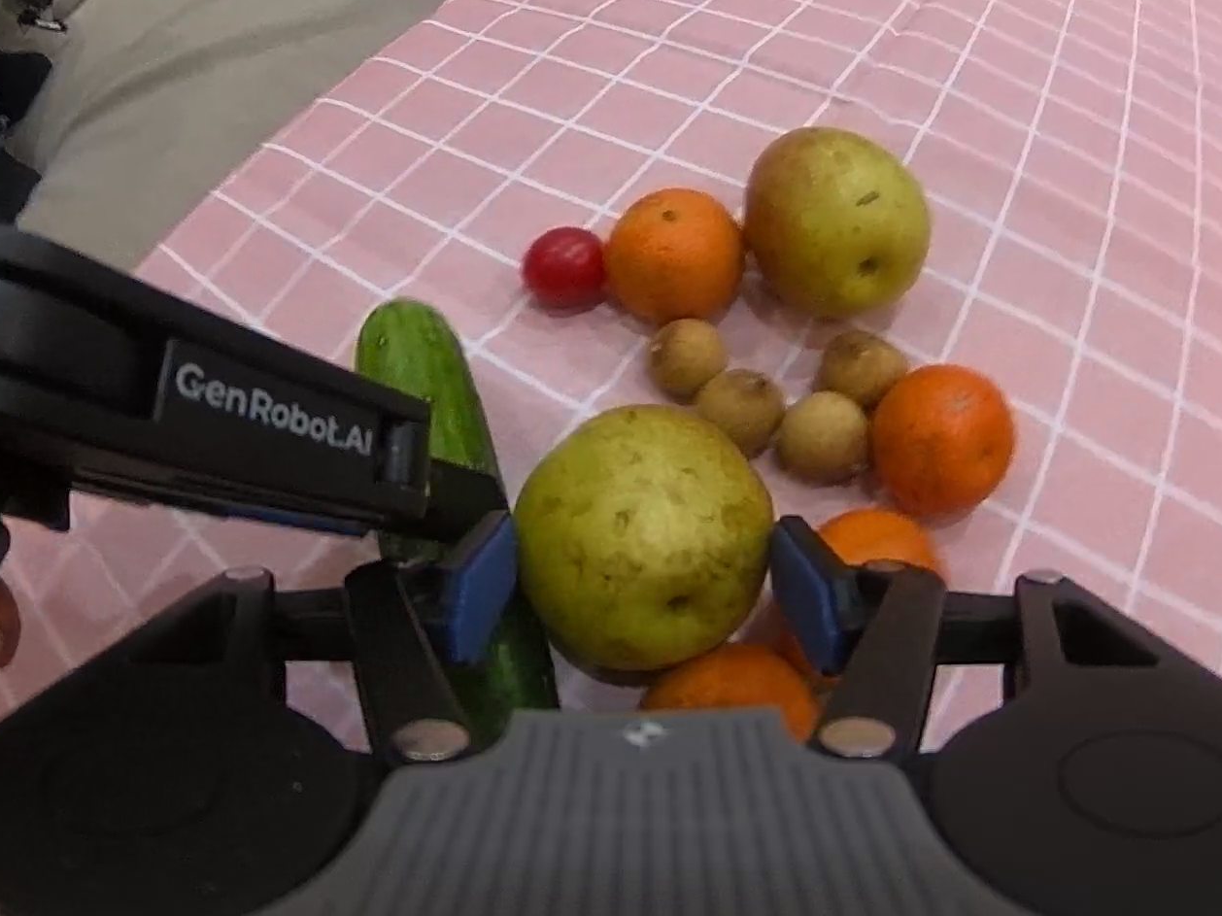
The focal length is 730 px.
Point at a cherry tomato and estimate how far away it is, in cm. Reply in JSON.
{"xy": [560, 267], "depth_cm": 24.7}
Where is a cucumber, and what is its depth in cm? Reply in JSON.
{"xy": [410, 350], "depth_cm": 20.2}
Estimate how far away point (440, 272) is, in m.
0.276
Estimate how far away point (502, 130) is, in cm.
32.1
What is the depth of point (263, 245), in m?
0.294
